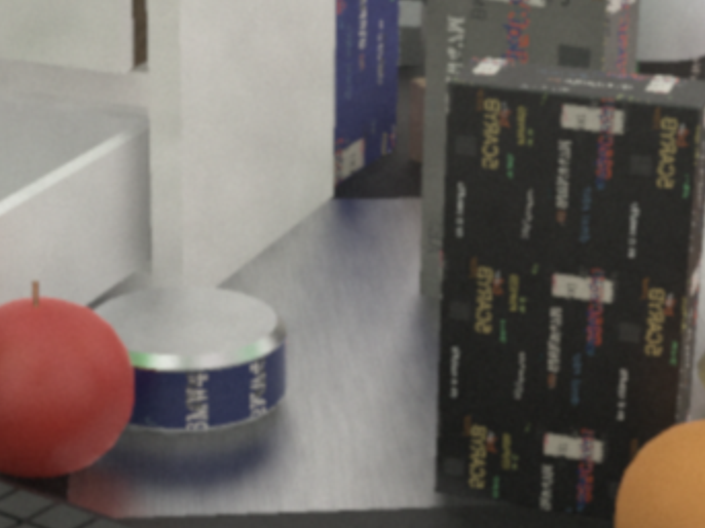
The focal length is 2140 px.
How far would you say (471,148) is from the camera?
2.517 ft

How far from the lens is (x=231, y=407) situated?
86.1 cm

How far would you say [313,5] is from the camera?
42.80 inches

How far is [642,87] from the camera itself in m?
0.76

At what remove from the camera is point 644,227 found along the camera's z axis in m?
0.76

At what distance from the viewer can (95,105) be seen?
46.72 inches
